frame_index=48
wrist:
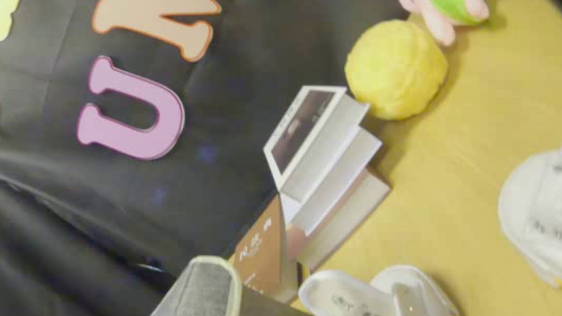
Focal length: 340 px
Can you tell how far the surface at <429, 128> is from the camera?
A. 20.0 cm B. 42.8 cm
B
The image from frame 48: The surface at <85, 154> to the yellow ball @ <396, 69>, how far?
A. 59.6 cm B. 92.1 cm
B
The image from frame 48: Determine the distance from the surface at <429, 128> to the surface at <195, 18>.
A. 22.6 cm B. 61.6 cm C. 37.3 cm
B
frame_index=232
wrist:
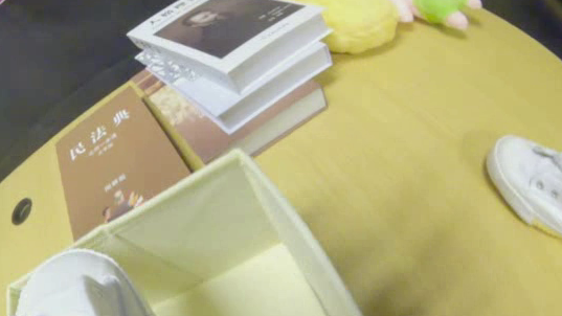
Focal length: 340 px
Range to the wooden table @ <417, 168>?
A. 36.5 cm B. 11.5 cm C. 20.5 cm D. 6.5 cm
A
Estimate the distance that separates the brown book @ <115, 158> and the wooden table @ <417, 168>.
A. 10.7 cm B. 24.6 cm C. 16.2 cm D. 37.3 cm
D
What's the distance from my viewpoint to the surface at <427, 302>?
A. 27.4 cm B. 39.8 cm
A
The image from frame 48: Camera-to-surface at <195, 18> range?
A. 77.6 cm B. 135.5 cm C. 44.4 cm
A
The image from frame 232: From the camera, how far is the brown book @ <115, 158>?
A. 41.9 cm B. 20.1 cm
A
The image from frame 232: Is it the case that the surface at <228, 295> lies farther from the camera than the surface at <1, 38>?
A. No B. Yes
A
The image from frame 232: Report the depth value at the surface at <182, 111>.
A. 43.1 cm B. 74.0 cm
A
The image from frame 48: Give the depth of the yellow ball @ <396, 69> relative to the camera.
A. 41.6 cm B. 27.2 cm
A
